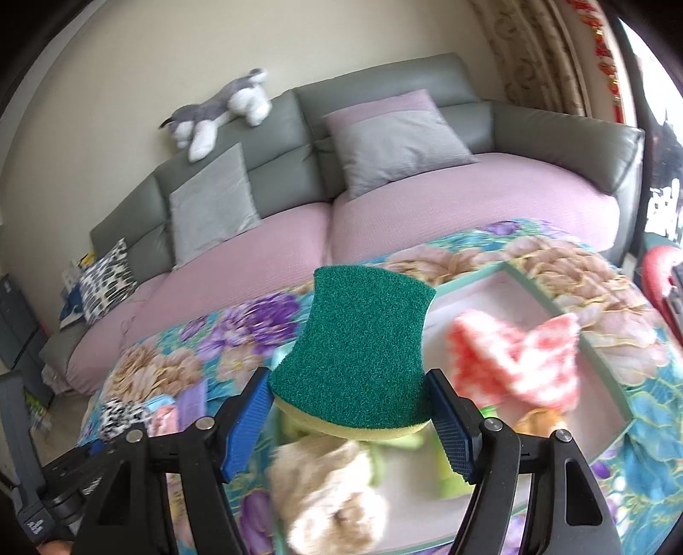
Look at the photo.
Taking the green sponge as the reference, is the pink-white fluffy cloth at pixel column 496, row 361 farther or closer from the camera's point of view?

Farther.

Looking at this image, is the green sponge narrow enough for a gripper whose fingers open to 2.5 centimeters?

No.

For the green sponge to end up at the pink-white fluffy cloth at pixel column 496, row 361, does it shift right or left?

Right.

